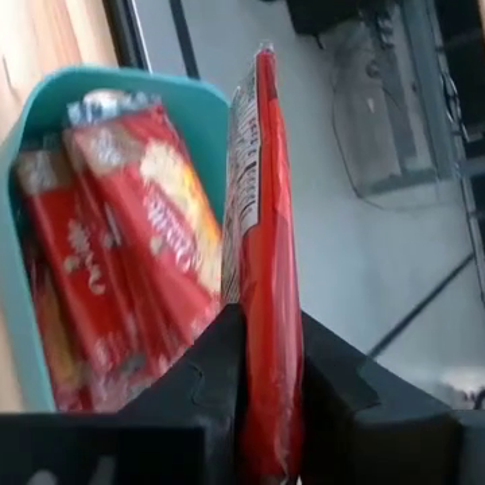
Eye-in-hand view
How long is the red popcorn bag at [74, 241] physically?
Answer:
Approx. 15.4 centimeters
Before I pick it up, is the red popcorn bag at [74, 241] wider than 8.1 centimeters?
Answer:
Nope
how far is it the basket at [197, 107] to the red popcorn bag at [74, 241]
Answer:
Approx. 13.9 centimeters
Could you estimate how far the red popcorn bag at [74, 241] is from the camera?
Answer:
Approx. 29.4 centimeters
